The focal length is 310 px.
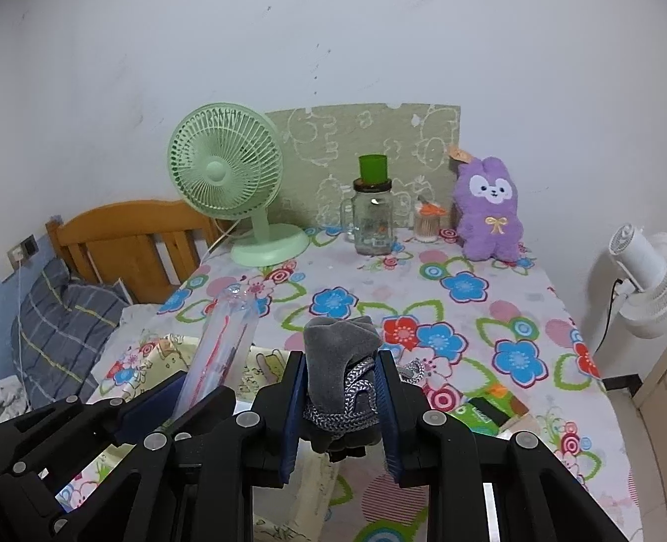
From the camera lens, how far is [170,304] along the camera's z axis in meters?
0.510

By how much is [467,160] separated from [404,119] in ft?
0.509

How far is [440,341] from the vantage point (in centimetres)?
37.9

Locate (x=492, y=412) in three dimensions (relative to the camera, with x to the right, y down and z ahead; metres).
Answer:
(0.155, 0.137, 0.248)

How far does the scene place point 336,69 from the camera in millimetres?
536

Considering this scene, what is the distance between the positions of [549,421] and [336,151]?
620 millimetres

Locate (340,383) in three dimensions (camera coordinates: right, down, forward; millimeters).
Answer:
(3, 40, 104)

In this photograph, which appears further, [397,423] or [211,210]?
[211,210]

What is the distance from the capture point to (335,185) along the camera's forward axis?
0.675 meters

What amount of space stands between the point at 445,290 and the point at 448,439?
1.421 ft

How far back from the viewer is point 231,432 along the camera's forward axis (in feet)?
0.235

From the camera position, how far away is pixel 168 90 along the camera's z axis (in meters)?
0.594

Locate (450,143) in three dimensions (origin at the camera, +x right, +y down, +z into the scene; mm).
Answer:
(245, -271, 576)

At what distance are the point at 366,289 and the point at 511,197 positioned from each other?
0.343 metres

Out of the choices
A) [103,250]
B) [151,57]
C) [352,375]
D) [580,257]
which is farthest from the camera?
[103,250]

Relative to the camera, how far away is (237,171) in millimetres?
455

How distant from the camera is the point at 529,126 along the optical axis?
509 mm

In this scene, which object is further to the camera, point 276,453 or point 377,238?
point 377,238

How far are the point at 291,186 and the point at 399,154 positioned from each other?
25.5cm

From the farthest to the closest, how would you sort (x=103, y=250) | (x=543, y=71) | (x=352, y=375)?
1. (x=103, y=250)
2. (x=543, y=71)
3. (x=352, y=375)

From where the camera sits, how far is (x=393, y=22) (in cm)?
45.8

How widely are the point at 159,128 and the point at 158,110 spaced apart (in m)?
0.051

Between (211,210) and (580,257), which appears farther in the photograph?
(580,257)
